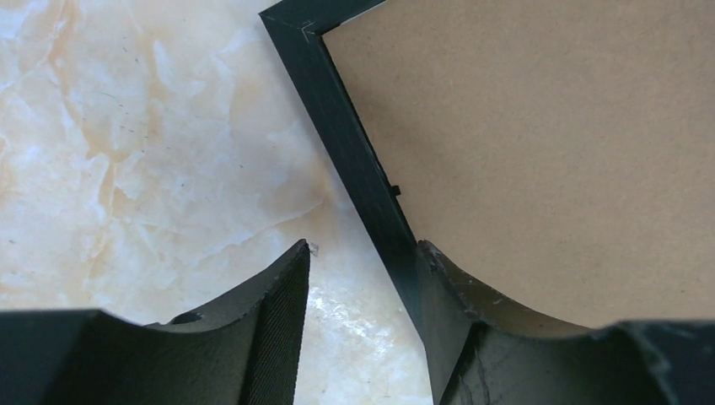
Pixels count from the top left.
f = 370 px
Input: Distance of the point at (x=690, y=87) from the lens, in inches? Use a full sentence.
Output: From the lens, the point at (x=690, y=87) is about 5.7 in away.
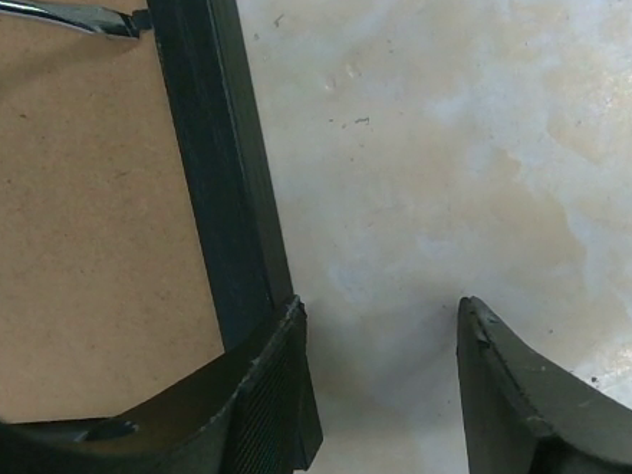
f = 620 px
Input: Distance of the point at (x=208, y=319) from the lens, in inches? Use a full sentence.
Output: From the lens, the point at (x=208, y=319) is about 6.7 in away.
